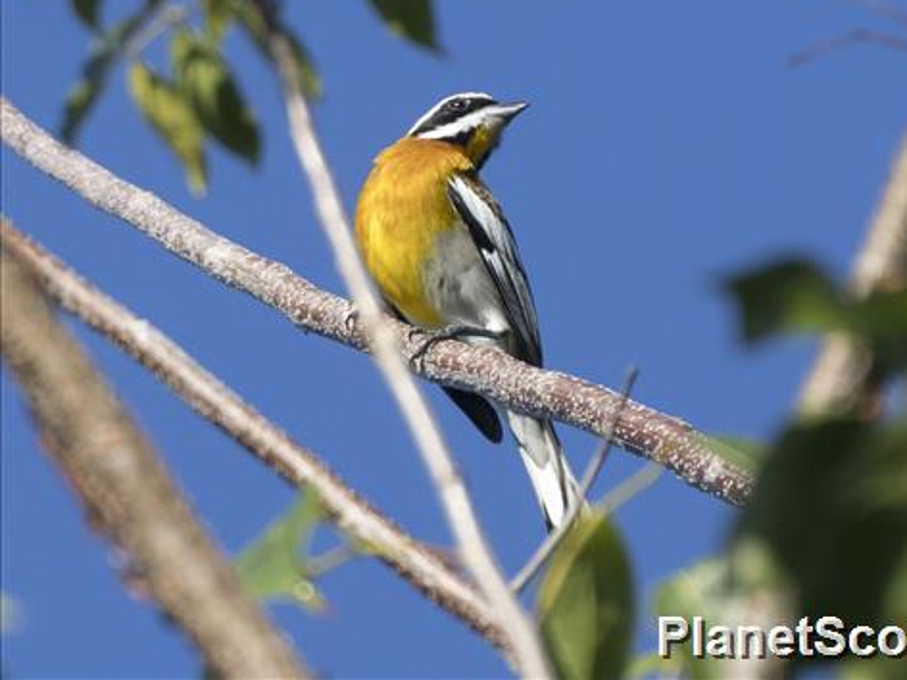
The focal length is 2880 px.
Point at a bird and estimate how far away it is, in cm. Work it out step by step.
Pixel: (460, 266)
Edges: (414, 123), (548, 527)
Span in the image = √((548 − 414)² + (527 − 123)²) = 426 px
Physical span ≈ 14.5 cm
Distance = focal length × physical span ÷ span in the image = 2880 × 14.5 ÷ 426 = 98.0 cm
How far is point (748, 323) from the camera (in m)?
0.415
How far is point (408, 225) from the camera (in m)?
0.978
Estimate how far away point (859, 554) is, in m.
0.419
